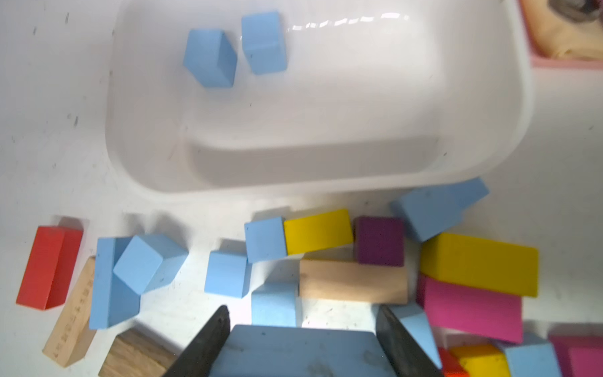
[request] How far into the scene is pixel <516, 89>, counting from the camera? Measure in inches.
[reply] about 4.7 inches
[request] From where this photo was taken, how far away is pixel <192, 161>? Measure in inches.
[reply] about 7.9 inches
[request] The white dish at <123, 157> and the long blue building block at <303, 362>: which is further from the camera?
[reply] the white dish
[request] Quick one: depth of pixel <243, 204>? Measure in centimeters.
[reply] about 19.2 centimeters
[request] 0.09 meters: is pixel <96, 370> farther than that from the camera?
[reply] yes
